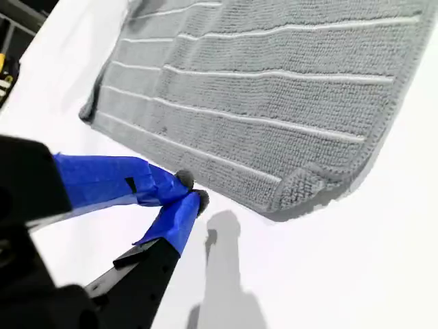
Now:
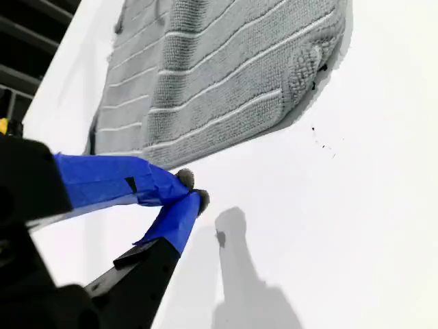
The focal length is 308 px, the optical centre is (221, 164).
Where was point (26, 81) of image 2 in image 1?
[27, 13]
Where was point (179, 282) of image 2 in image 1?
hidden
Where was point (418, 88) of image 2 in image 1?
out of view
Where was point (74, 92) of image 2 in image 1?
[80, 42]
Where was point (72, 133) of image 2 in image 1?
[73, 86]
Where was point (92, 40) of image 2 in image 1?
out of view
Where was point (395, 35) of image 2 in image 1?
out of view
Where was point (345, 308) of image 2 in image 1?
out of view
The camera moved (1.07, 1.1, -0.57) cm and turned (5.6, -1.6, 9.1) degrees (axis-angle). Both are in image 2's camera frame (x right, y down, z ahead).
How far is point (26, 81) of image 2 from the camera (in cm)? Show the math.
Same point in image 1: (27, 13)
Lens distortion: small
With the camera's turn undone = (27, 13) rotated by (-5.6, 1.6, -9.1) degrees = (28, 80)
Parallax in x = 28 - 26 = 2 px, too small to triangulate
Depth ≈ 162.1 cm
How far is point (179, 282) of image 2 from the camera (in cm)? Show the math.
Same point in image 1: hidden, so can't triangulate
Depth ≈ 16.7 cm
